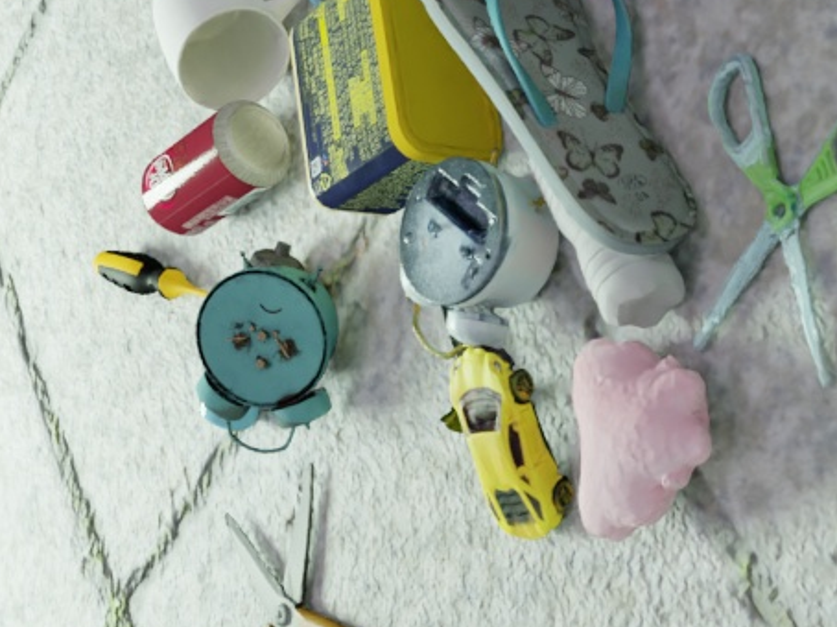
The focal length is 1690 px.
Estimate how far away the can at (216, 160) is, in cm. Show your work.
Endpoints: (147, 212), (283, 126)
True span ≈ 11.1 cm
Span in pixels = sqrt((283 - 147)^2 + (212 - 126)^2) = 161 px
Distance = focal length * true span / span in pixels = 1690 * 11.1 / 161 = 116.5 cm
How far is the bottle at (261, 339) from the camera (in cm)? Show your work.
Endpoints: (282, 243), (282, 428)
True span ≈ 12.3 cm
Span in pixels = 428 - 243 = 185 px
Distance = focal length * true span / span in pixels = 1690 * 12.3 / 185 = 112.4 cm
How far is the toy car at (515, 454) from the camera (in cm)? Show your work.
Endpoints: (465, 345), (540, 538)
True span ≈ 11.1 cm
Span in pixels = sqrt((540 - 465)^2 + (538 - 345)^2) = 207 px
Distance = focal length * true span / span in pixels = 1690 * 11.1 / 207 = 90.6 cm
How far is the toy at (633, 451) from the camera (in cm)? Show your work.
Endpoints: (625, 340), (625, 538)
True span ≈ 9.7 cm
Span in pixels = 538 - 340 = 198 px
Distance = focal length * true span / span in pixels = 1690 * 9.7 / 198 = 82.8 cm
